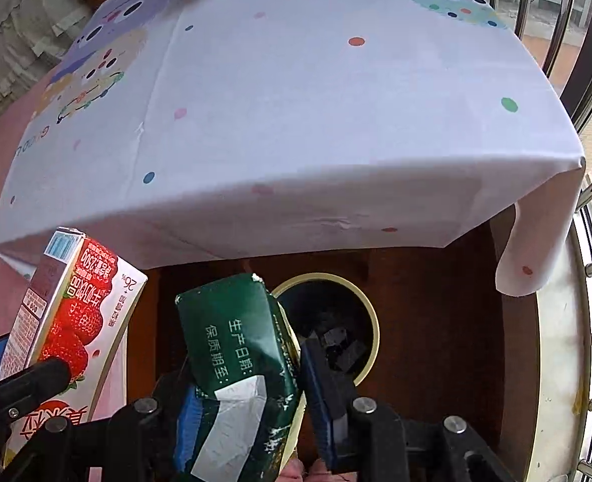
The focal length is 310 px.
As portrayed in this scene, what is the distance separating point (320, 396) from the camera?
7.9cm

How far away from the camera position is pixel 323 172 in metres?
0.182

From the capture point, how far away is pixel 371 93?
7.39 inches

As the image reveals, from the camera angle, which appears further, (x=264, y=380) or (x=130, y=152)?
(x=130, y=152)

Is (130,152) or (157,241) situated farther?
(157,241)

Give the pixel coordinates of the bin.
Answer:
(371, 319)

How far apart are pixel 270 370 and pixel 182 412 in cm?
2.9

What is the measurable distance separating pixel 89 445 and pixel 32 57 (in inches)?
81.97

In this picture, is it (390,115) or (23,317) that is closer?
(23,317)

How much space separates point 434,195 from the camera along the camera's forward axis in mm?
198

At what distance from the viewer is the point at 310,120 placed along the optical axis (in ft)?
0.628

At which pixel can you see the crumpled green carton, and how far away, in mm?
(237,384), 86 mm

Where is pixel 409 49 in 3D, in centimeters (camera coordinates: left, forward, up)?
(-9.2, 19.4, 14.8)

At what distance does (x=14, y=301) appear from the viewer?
0.418 m

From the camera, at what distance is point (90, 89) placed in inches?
12.05

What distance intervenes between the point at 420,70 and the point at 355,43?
57 millimetres

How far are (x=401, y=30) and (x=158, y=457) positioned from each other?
297 millimetres

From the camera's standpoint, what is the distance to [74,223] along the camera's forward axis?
9.13 inches

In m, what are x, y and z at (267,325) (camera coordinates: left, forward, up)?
(0.009, 0.094, -0.026)
